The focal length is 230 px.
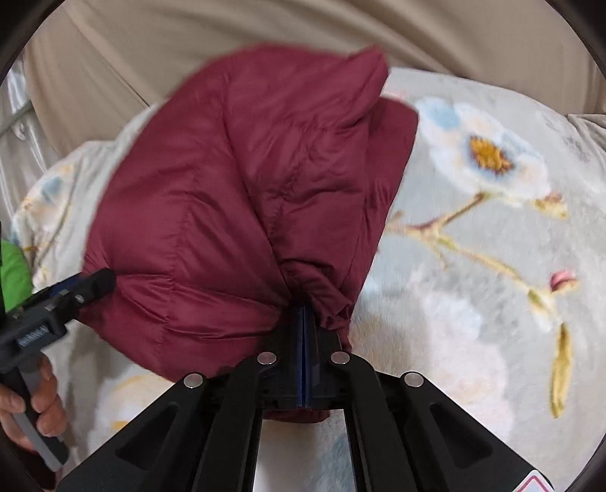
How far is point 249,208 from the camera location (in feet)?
0.355

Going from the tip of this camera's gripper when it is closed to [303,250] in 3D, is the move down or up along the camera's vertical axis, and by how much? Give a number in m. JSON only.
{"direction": "up", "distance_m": 0.038}

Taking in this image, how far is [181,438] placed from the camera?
0.131 feet

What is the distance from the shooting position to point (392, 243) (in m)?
0.143

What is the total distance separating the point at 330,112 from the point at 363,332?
0.405 ft

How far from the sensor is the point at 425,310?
115mm

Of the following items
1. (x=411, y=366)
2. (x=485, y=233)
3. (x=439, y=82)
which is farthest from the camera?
(x=439, y=82)

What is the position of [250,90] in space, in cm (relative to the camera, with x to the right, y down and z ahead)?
(-3.3, -10.1, 11.6)

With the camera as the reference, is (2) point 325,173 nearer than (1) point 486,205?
Yes

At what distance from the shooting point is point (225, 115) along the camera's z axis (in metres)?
0.114

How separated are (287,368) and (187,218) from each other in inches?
3.29

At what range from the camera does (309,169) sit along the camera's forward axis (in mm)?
105

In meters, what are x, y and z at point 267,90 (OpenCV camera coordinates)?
(-0.021, -0.099, 0.116)

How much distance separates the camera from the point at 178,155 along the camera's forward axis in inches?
4.33

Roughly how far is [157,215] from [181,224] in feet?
0.054

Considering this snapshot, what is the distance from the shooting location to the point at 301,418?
0.099 meters

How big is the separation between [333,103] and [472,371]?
6.42 inches

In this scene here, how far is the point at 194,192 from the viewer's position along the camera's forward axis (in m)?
0.107

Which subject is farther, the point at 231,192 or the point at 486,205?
the point at 486,205

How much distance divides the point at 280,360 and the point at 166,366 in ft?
0.242

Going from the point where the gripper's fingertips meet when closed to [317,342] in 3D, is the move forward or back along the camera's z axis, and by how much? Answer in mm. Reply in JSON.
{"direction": "back", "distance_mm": 42}

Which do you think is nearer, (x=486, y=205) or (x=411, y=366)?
(x=411, y=366)

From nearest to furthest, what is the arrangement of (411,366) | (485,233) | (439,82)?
(411,366), (485,233), (439,82)

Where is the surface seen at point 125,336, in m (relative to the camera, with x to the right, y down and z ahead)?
(-0.103, 0.048, 0.101)

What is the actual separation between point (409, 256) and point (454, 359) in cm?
6.8

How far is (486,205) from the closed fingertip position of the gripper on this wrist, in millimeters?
162

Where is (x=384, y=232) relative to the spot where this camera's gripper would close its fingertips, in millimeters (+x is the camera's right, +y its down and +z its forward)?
(53, -51, 20)
